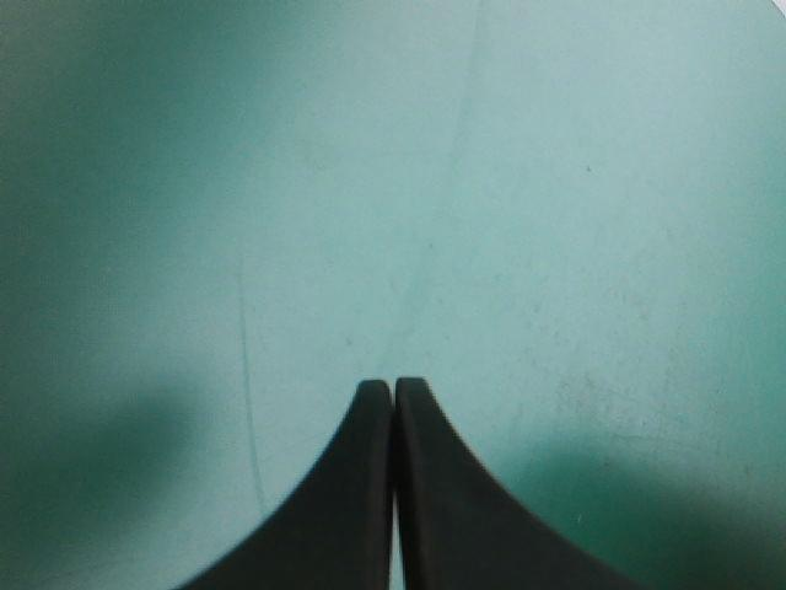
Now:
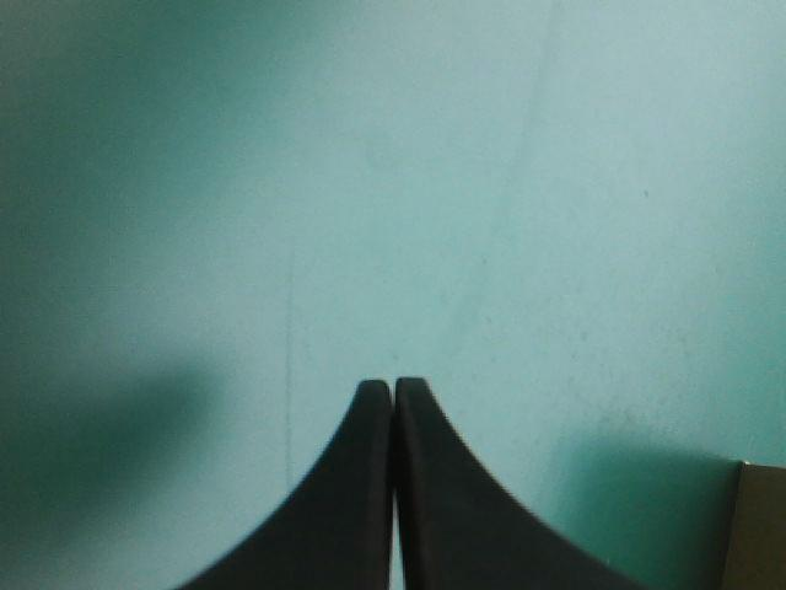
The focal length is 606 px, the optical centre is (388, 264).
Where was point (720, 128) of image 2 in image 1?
[660, 99]
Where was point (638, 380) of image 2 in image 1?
[594, 345]
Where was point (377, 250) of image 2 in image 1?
[323, 245]
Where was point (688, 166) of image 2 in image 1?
[629, 138]
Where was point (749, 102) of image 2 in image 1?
[688, 71]
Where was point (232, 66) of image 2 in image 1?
[166, 87]
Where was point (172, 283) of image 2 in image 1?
[126, 292]
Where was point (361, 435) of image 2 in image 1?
on the gripper
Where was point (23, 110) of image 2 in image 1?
out of view
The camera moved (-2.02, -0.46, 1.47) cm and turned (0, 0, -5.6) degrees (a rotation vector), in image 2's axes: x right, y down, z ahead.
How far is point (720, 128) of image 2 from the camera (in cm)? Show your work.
Match in image 1: (660, 99)
Lens distortion: small
Corrected for the turn = (660, 99) rotated by (0, 0, 5.6) degrees = (675, 126)
Shift in x = 675 - 720 = -45 px
Pixels from centre = 675 - 388 = 287 px
Depth = (focal length · move right - pixels from centre · move ahead) / shift = (606 · (-2.02) - 287 · 1.47) / (-45) = (-1224.12 - 421.89) / (-45) = -1646.01 / (-45) = 36.6 cm
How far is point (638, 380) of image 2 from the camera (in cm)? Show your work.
Match in image 1: (594, 345)
Lens distortion: small
Corrected for the turn = (594, 345) rotated by (0, 0, 5.6) degrees = (585, 365)
Shift in x = 585 - 638 = -53 px
Pixels from centre = 585 - 388 = 197 px
Depth = (focal length · move right - pixels from centre · move ahead) / shift = (606 · (-2.02) - 197 · 1.47) / (-53) = (-1224.12 - 289.59) / (-53) = -1513.71 / (-53) = 28.6 cm
